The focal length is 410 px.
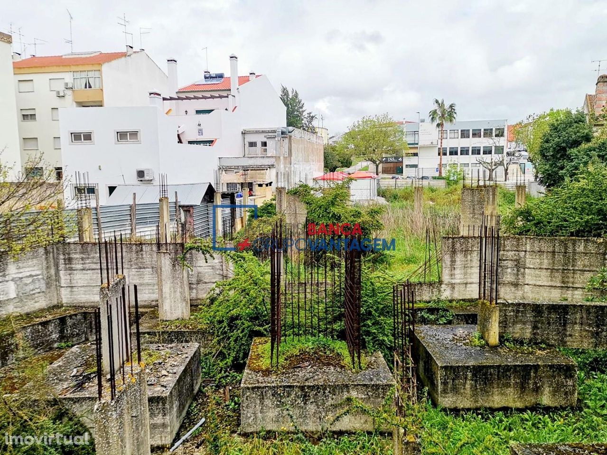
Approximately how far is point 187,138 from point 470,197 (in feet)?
64.9

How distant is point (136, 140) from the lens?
756 inches

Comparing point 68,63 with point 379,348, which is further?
point 68,63

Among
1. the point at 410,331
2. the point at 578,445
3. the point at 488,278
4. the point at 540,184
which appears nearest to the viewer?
the point at 578,445

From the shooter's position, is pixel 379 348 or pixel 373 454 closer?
pixel 373 454

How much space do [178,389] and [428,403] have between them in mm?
3269

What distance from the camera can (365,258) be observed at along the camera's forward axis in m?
9.66

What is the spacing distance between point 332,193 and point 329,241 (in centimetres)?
286

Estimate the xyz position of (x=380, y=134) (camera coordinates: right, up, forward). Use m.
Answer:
(7.22, 8.73, 38.68)

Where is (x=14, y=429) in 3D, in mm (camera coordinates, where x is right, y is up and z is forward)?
(-2969, -2072, 4260)

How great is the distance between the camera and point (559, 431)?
185 inches

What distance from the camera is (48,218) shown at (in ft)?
24.8

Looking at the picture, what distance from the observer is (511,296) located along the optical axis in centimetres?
861

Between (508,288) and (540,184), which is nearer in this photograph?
(508,288)

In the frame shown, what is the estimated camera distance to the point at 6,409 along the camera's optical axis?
14.8 feet

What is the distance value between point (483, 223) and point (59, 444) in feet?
29.4

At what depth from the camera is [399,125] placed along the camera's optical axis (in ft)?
146

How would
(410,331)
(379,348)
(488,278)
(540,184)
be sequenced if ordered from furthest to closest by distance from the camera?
(540,184)
(488,278)
(379,348)
(410,331)

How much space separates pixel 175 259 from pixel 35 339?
109 inches

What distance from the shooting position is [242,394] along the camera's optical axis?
4926 mm

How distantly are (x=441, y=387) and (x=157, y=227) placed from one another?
6.04 meters

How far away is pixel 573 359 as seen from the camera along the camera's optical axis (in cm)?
560

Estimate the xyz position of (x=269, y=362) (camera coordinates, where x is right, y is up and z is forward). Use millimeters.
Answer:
(-450, -1801, 5539)
